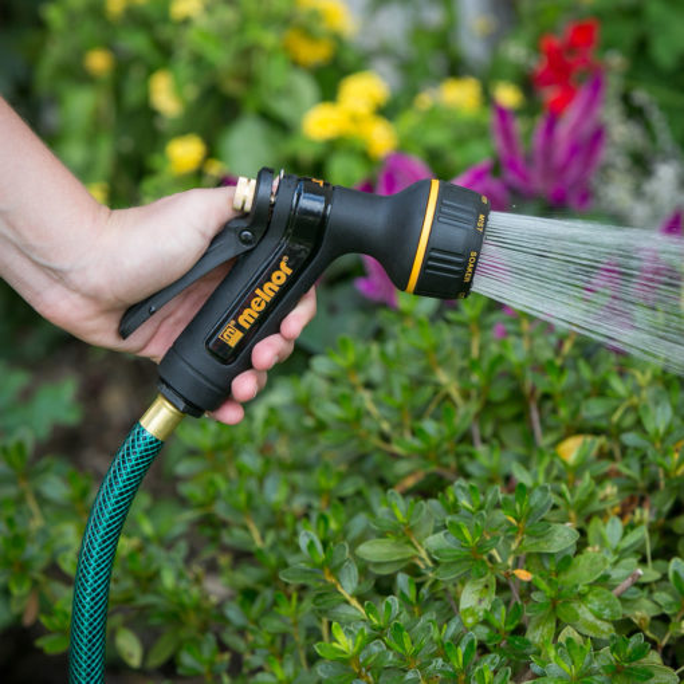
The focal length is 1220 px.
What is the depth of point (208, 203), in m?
0.672
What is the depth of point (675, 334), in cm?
71.0
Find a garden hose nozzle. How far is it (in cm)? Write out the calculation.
Position in the image: (299, 258)
Edge pixels: (122, 335), (471, 191)
Apparent size = sqrt((471 - 122)^2 + (335 - 191)^2) = 378 px
Actual size ≈ 20.5 cm
Depth = focal length * actual size / apparent size = 1220 * 20.5 / 378 = 66.2 cm
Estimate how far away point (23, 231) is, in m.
0.682
